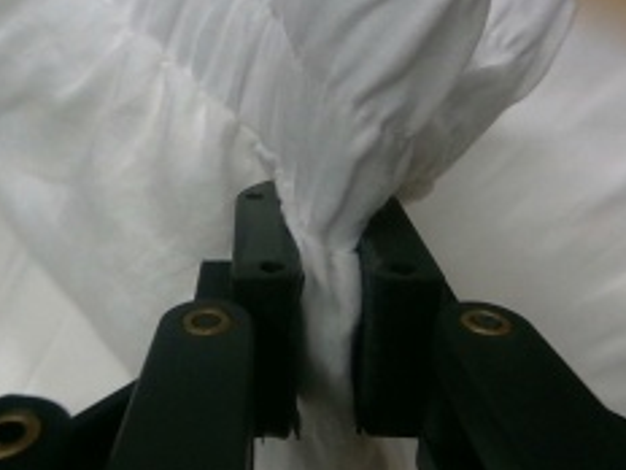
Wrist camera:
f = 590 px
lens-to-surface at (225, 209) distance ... 121 mm
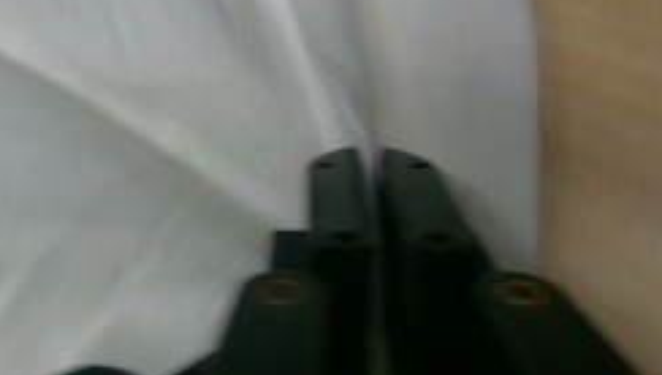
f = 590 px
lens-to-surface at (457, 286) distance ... 80 mm
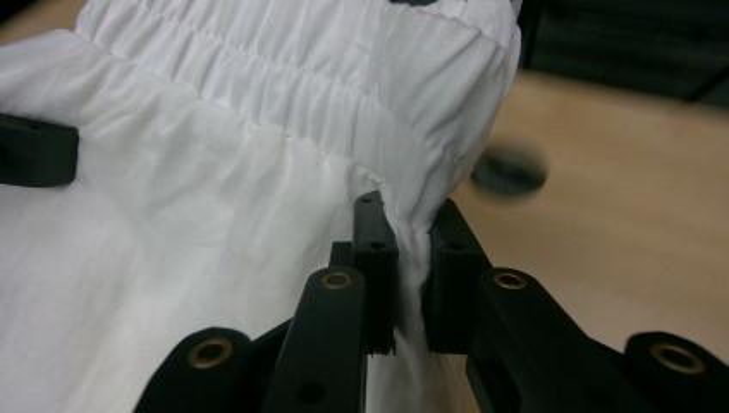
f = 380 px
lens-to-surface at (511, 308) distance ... 65 mm
